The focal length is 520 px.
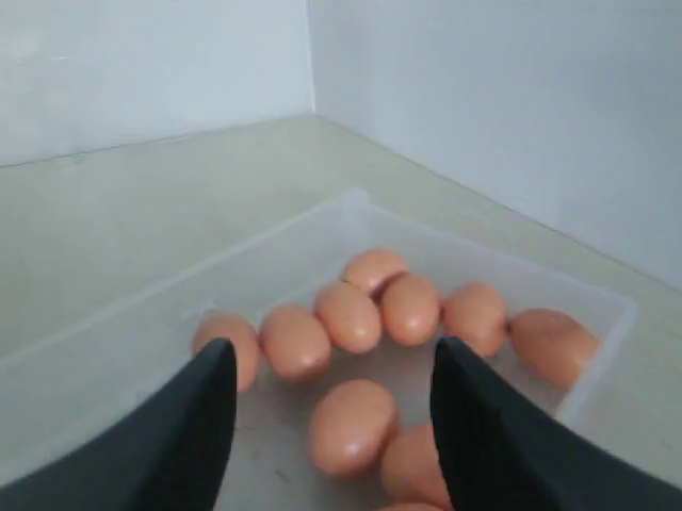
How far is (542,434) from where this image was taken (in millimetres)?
80

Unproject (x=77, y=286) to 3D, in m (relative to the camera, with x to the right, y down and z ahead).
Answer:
(-0.232, 0.048, 0.468)

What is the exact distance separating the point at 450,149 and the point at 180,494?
0.612m

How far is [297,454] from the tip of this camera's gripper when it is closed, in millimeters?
206

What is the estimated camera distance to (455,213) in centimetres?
58.4

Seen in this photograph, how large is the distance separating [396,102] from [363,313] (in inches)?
17.67

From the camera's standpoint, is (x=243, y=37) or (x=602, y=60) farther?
(x=243, y=37)

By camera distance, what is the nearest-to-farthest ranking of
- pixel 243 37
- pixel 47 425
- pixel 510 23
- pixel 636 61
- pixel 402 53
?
pixel 47 425, pixel 636 61, pixel 510 23, pixel 402 53, pixel 243 37

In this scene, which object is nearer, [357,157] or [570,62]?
[570,62]

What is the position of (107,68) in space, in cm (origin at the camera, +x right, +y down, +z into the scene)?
(-34.1, -24.1, 77.8)

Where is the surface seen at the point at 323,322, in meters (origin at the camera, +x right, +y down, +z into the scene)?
(-0.011, 0.060, 0.354)

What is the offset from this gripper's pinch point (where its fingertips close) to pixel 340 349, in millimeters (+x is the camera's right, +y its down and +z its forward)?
(1, 48, 237)

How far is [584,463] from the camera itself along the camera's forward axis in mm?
72

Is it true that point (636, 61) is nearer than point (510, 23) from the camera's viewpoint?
Yes

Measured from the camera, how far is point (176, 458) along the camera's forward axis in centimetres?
7.7

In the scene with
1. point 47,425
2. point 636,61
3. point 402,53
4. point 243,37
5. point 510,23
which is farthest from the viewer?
point 243,37

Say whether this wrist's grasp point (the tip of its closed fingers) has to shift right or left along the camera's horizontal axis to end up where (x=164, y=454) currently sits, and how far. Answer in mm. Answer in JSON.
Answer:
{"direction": "left", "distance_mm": 23}

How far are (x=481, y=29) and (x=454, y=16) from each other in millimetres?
45

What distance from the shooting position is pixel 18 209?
2.066 ft

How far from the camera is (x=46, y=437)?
31.8cm

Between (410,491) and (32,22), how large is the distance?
75.8 centimetres

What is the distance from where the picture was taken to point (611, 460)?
0.243 ft

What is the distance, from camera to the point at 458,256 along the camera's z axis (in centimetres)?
40.4

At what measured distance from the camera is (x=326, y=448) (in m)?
0.265

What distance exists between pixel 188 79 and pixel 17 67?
232mm

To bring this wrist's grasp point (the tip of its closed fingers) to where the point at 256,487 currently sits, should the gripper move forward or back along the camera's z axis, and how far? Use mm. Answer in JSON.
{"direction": "forward", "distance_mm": 164}

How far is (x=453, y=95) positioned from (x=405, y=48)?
105 mm
